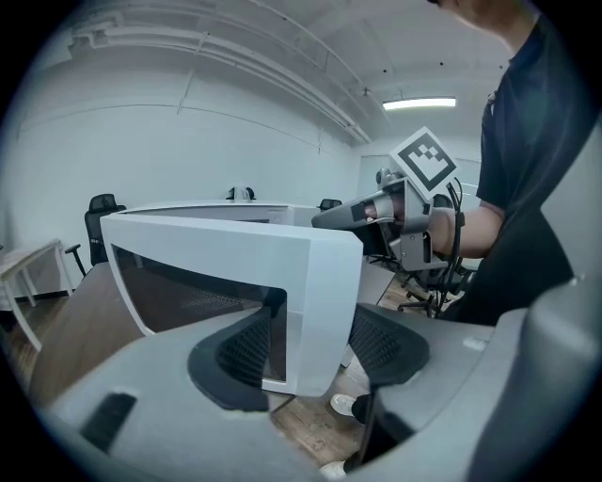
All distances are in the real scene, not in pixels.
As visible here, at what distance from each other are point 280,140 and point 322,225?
2.507 meters

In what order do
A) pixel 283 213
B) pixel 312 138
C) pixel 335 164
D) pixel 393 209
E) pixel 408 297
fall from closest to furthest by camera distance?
pixel 393 209
pixel 283 213
pixel 408 297
pixel 312 138
pixel 335 164

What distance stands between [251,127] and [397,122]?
11.185ft

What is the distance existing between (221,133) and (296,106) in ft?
5.019

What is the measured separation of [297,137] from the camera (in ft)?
7.425

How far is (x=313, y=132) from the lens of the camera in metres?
2.476

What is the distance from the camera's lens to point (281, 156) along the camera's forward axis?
7.091 ft

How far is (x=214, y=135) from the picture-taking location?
139.2 centimetres

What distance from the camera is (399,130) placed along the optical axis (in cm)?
256.4

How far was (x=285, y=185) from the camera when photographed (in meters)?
2.362

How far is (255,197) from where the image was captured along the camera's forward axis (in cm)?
203.9

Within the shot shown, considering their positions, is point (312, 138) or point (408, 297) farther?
point (312, 138)

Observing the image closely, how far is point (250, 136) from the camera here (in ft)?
5.617

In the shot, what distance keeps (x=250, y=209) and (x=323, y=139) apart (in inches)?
127.16

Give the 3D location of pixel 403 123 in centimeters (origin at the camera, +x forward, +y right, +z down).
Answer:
(243.9, 239.7, -277.5)

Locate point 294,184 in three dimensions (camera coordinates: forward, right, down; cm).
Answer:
(248.9, -18.1, -99.3)

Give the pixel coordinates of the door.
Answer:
(315,281)

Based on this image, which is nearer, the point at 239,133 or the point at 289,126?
the point at 239,133
